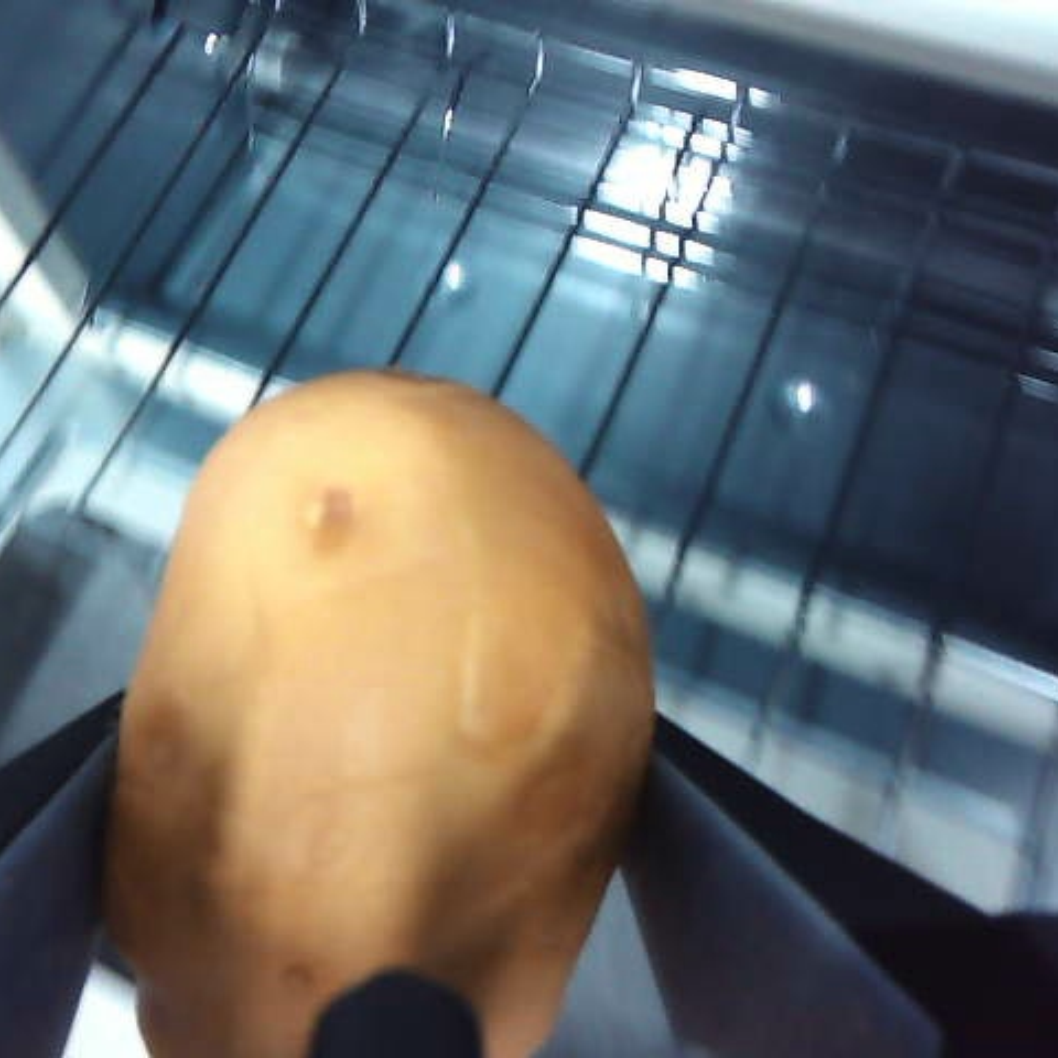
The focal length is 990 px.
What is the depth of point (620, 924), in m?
0.237
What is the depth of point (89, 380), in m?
0.263
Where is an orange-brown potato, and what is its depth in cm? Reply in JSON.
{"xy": [378, 706], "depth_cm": 8.6}
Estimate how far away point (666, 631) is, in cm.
23.8
